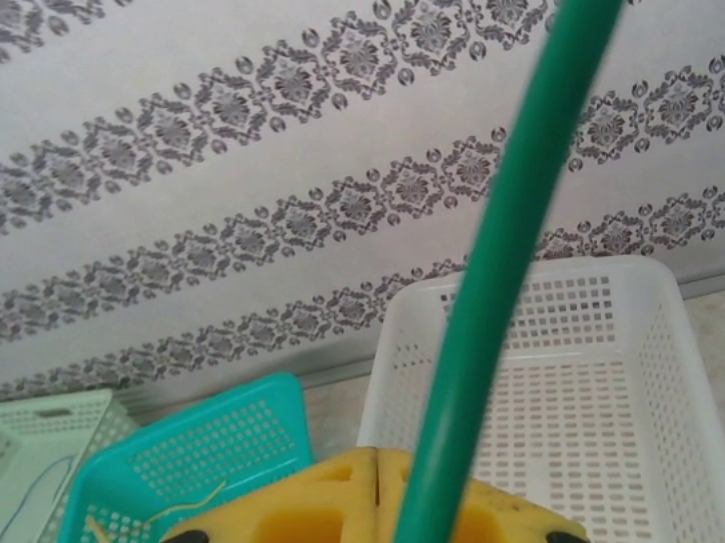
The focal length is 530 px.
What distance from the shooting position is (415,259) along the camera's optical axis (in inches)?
22.11

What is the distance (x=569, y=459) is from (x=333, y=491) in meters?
0.453

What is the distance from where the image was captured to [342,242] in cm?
54.8

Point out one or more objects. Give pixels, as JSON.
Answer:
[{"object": "green cable", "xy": [510, 258]}]

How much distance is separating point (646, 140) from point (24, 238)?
619mm

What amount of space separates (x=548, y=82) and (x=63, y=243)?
2.007 ft

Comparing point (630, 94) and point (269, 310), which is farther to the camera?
point (269, 310)

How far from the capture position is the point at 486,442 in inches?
19.79

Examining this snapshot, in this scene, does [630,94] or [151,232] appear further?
[151,232]

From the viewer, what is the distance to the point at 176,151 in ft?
1.579

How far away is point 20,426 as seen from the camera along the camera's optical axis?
0.755m

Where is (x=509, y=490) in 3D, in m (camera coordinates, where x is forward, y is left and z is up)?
(0.463, -0.131, -0.196)

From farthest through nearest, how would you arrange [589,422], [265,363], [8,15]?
[265,363] > [589,422] > [8,15]

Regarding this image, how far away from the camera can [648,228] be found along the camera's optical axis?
52.5cm

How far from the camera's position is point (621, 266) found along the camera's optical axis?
46.6cm

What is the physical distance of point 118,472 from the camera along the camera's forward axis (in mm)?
559

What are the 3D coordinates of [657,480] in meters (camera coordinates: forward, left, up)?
(0.416, -0.240, -0.171)

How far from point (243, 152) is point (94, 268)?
0.236 meters
